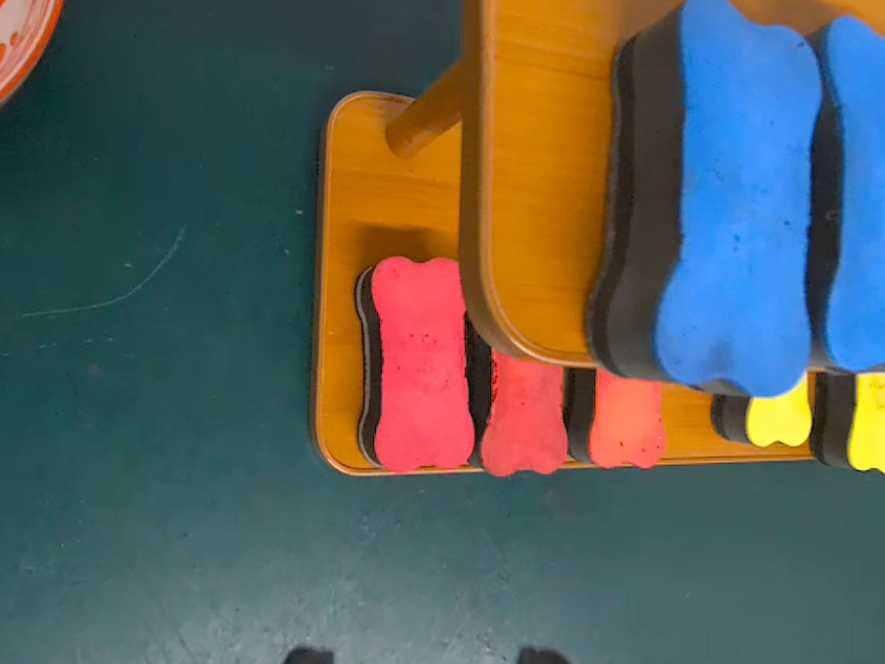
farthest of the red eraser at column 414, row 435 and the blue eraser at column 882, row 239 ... the red eraser
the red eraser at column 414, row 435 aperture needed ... 0.04 m
